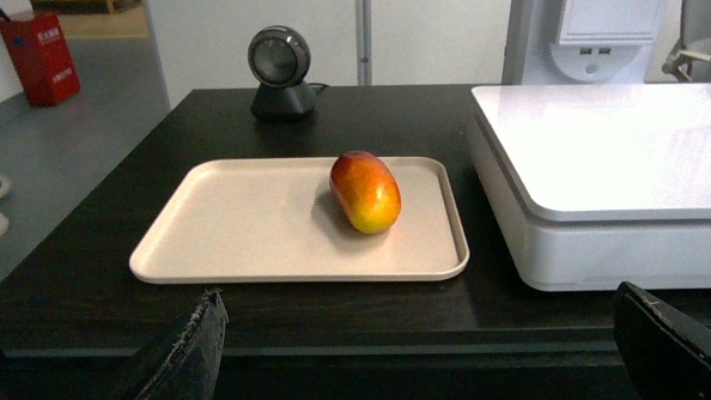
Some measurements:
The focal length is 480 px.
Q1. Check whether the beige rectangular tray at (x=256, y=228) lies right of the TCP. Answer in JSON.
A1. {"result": false}

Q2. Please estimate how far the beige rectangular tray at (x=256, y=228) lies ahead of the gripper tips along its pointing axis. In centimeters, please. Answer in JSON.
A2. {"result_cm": 33}

